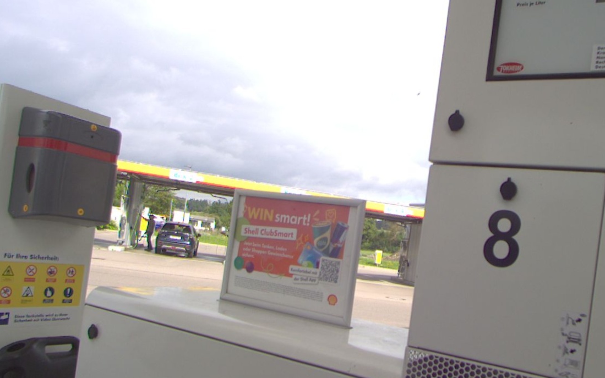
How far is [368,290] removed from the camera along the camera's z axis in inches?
858

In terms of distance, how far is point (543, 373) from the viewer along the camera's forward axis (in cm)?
819

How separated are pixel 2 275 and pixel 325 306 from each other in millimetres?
7766

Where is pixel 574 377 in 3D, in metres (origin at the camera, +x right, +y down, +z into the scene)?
(4.48, 2.97, 8.28)

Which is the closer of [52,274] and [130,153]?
[130,153]

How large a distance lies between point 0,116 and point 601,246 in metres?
28.6

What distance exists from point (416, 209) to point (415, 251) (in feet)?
11.8

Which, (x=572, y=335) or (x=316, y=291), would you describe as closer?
(x=572, y=335)

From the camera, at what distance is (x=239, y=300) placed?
552 inches

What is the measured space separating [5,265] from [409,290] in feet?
51.6

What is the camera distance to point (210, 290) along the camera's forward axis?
15.0 m

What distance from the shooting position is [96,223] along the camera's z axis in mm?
2118

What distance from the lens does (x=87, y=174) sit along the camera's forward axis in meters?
2.12

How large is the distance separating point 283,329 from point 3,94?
7.47 m

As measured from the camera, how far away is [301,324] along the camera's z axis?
443 inches

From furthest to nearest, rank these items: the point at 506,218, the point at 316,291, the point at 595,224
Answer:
1. the point at 506,218
2. the point at 595,224
3. the point at 316,291

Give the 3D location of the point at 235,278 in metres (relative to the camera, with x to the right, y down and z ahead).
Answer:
(-2.29, 3.05, 19.28)

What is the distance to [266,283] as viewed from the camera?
18776 mm

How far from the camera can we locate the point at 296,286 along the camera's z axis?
62.0 feet

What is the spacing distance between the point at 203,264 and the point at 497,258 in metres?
13.6

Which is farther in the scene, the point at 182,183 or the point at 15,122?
the point at 182,183

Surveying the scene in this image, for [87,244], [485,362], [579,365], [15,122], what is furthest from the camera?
[579,365]

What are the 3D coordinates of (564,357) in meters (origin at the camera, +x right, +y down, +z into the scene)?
(5.00, 3.10, 9.67)
